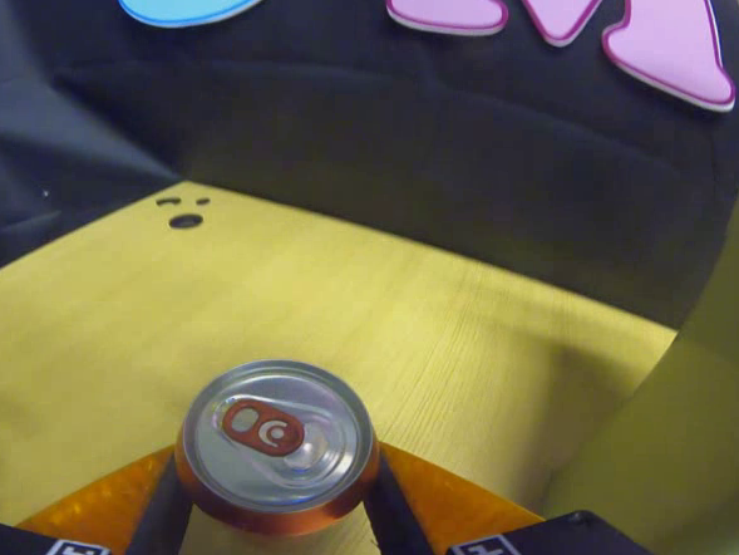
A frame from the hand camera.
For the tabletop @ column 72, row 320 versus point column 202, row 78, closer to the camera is the tabletop @ column 72, row 320.
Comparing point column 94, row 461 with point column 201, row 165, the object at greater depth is point column 201, row 165.
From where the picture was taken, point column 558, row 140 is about 37 cm away.
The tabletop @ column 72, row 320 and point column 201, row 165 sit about 37 cm from each other.
